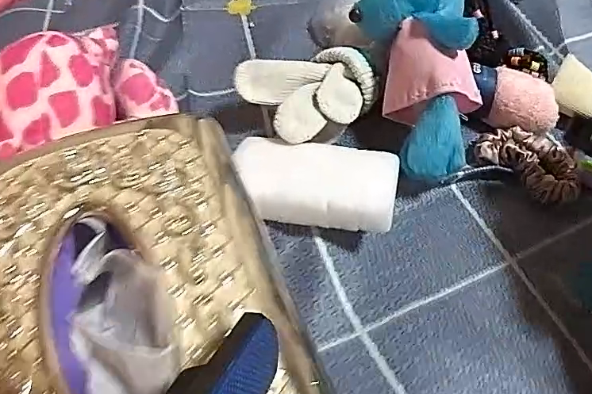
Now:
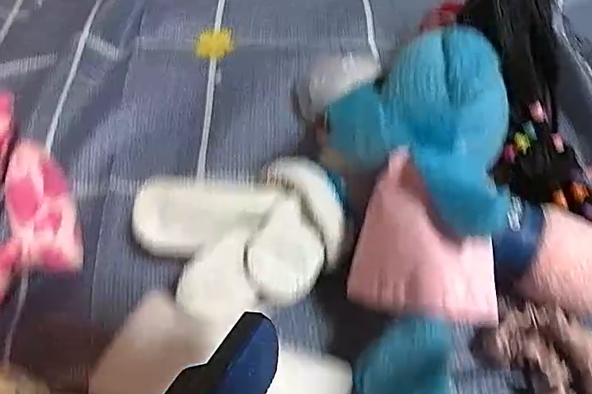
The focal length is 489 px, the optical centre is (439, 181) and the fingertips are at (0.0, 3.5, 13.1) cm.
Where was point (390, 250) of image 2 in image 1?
[411, 71]
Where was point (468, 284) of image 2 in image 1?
[464, 80]
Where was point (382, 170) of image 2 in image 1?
[397, 33]
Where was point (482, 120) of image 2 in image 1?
out of view
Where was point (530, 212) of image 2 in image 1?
[486, 68]
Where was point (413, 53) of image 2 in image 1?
out of view
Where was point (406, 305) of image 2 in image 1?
[428, 96]
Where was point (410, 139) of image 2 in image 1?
[412, 9]
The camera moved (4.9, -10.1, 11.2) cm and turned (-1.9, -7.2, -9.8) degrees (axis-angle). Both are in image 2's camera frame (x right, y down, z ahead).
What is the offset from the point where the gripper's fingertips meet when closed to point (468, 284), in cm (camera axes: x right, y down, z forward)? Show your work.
In image 1: (464, 80)
Lens distortion: small
Without the rotation = (464, 80) rotated by (1.9, 7.2, 9.8) degrees = (545, 72)
Parallax in y = 72 - 284 = -212 px
Pixels from centre = 72 - 181 = -109 px
Depth = (focal length * move down - pixels from centre * move ahead) / parallax = (489 * (-10.1) - (-109) * 11.2) / (-212) = (-4938.9 - (-1220.8)) / (-212) = -3718.1 / (-212) = 17.5 cm
Right of the camera = (x - centre x) * depth / focal length = (468 - 439) * 17.5 / 489 = 1.0 cm
Down from the camera = (y - centre y) * depth / focal length = (284 - 181) * 17.5 / 489 = 3.7 cm
Offset = (right, down, depth) - fingertips = (1.0, 3.7, 17.5) - (0.0, 3.5, 13.1) = (1.0, 0.2, 4.4) cm
Would closing now pinch that exact spot? no
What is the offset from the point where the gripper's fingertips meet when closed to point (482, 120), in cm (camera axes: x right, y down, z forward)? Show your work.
In image 1: out of view, so can't triangulate
Estimated depth: about 17.1 cm
Right of the camera = (x - centre x) * depth / focal length = (482 - 439) * 17.1 / 489 = 1.5 cm
Down from the camera = (y - centre y) * depth / focal length = (120 - 181) * 17.1 / 489 = -2.1 cm
Offset = (right, down, depth) - fingertips = (1.5, -2.1, 17.1) - (0.0, 3.5, 13.1) = (1.5, -5.6, 4.0) cm
Would closing now pinch that exact spot? no
